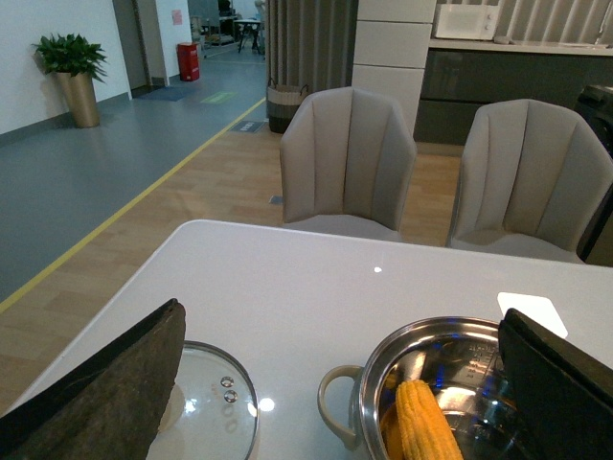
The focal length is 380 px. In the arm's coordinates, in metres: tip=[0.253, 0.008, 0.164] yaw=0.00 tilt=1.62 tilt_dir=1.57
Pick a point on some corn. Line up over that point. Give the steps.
Corn: pixel (426, 423)
Going straight down, the gripper lands: below the picture
Gap right in the picture ≈ 0.105 m
Gap up in the picture ≈ 0.141 m
Picture right, in the arm's axes = (cos(yaw), sin(yaw)) = (cos(0.00), sin(0.00)) = (1.000, 0.000)
Picture up, in the arm's axes = (-sin(yaw), cos(yaw)) = (0.000, 1.000)
Move = gap right * picture right + gap up * picture up = 0.105 * (1.000, 0.000) + 0.141 * (0.000, 1.000) = (0.105, 0.141) m
Target = tip + move = (0.253, 0.008) + (0.105, 0.141) = (0.358, 0.149) m
Length of the move = sqrt(0.105^2 + 0.141^2) = 0.176 m
Lined up before the move (within 0.02 m)? 0.176 >= 0.02, so no
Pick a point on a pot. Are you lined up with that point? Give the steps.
Pot: pixel (378, 360)
Going straight down, the gripper lands: below the picture
Gap right in the picture ≈ 0.068 m
Gap up in the picture ≈ 0.191 m
Picture right, in the arm's axes = (cos(yaw), sin(yaw)) = (cos(0.00), sin(0.00)) = (1.000, 0.000)
Picture up, in the arm's axes = (-sin(yaw), cos(yaw)) = (0.000, 1.000)
Move = gap right * picture right + gap up * picture up = 0.068 * (1.000, 0.000) + 0.191 * (0.000, 1.000) = (0.068, 0.191) m
Target = tip + move = (0.253, 0.008) + (0.068, 0.191) = (0.321, 0.199) m
Length of the move = sqrt(0.068^2 + 0.191^2) = 0.203 m
Lined up (within 0.02 m)? 0.203 >= 0.02, so no
